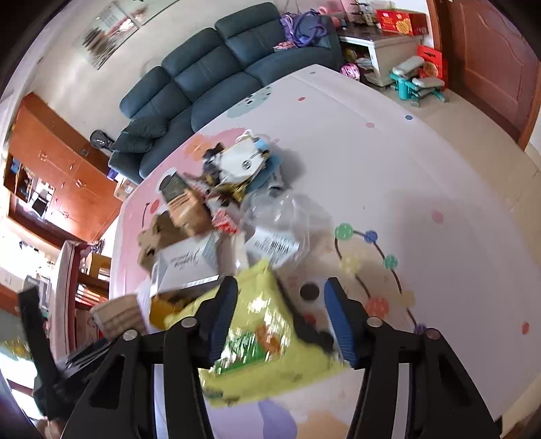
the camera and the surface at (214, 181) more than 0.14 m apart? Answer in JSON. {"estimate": true}
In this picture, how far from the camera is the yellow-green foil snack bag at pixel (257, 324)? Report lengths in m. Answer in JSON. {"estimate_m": 0.146}
